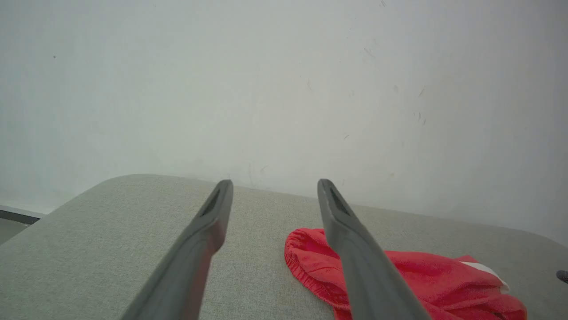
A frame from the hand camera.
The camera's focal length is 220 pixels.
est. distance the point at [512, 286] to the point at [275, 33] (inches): 23.7
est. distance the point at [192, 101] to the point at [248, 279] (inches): 17.0
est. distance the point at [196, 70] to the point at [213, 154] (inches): 8.4
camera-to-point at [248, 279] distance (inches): 9.9
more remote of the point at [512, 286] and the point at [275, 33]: point at [275, 33]
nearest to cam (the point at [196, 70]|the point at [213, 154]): point at [196, 70]
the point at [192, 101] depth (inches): 21.0
